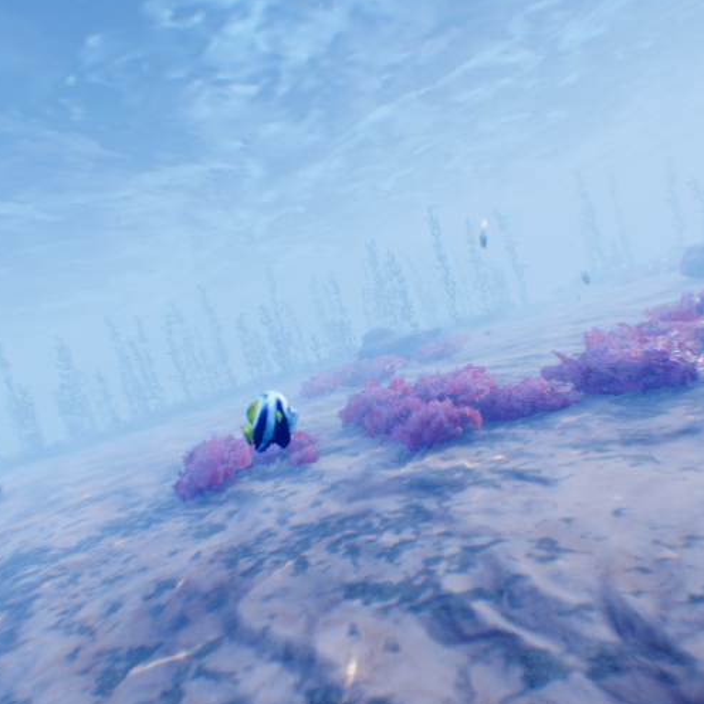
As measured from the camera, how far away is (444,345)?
16764 mm

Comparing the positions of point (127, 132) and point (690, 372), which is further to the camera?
point (127, 132)

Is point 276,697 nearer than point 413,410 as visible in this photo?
Yes

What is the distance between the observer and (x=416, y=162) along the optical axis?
34.7 metres

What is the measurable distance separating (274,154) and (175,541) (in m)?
24.6

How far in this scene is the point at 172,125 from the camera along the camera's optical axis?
2027 centimetres

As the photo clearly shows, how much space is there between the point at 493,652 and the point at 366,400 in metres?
6.78

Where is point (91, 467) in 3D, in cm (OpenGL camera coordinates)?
(-888, -398, -1537)

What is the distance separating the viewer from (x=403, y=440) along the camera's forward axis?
6131mm

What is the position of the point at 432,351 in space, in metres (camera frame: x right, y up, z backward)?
(2.92, -0.01, -16.48)

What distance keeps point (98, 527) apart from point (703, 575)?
25.8ft

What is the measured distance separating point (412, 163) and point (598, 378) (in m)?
31.8

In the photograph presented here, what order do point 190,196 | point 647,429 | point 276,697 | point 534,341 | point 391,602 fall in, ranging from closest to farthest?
point 276,697
point 391,602
point 647,429
point 534,341
point 190,196

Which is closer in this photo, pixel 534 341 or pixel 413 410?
pixel 413 410

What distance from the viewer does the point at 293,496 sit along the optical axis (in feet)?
19.2

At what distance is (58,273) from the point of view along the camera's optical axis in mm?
35174

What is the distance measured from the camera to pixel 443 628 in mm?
2645

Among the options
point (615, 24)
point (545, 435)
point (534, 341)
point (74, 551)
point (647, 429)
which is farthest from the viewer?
point (615, 24)

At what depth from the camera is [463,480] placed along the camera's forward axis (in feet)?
15.4

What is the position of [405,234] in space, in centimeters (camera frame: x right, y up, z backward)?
(730, 1582, -6274)

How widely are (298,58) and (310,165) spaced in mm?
10789

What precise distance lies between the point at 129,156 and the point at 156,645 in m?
23.3

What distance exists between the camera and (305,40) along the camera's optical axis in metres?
17.4
